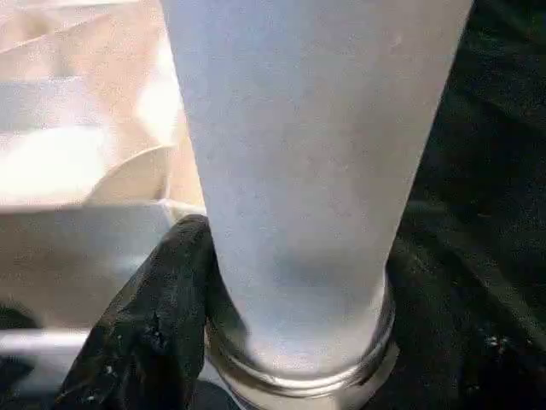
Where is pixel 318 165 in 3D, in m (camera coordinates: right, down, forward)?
(0.007, -0.006, 0.049)

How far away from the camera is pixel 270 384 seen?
84mm

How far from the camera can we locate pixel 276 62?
0.041 m

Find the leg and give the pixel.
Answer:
(299, 188)

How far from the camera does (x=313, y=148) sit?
0.156 ft

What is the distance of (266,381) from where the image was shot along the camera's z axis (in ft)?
0.276

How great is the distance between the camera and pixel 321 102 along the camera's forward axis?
0.044 m

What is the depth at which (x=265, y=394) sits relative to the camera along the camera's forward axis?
84 millimetres

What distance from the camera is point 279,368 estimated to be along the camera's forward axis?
83 mm

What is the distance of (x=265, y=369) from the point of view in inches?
3.30

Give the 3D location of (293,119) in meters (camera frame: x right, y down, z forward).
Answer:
(0.003, -0.012, 0.045)
